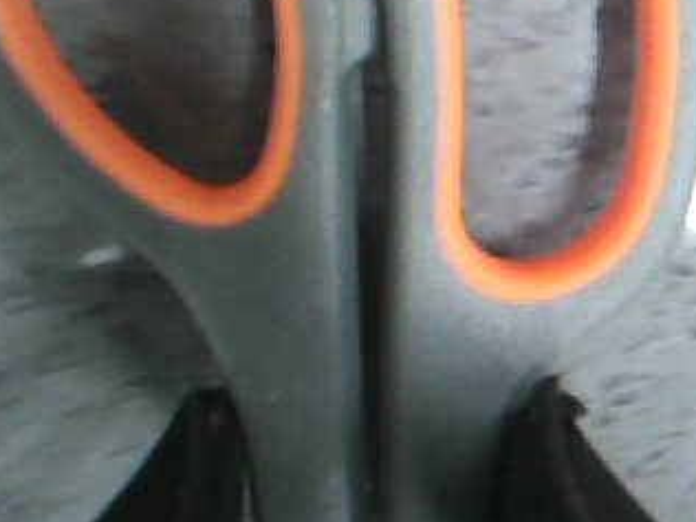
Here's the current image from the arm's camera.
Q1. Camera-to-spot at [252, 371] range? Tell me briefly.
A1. The spot at [252, 371] is at a depth of 115mm.

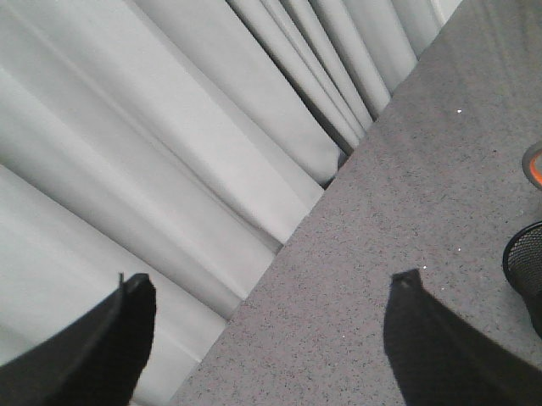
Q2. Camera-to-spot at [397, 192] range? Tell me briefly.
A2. The spot at [397, 192] is at a depth of 652mm.

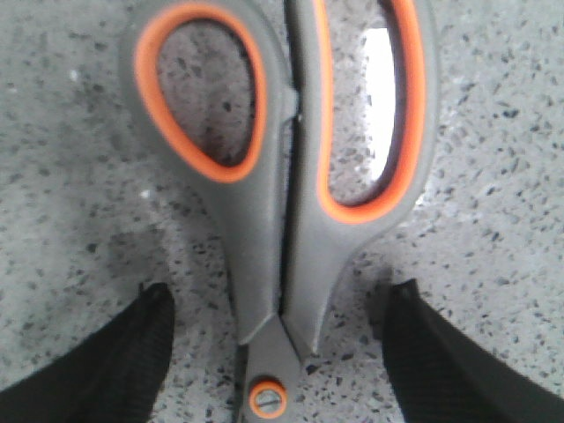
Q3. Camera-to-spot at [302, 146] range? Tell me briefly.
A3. The spot at [302, 146] is at a depth of 112mm.

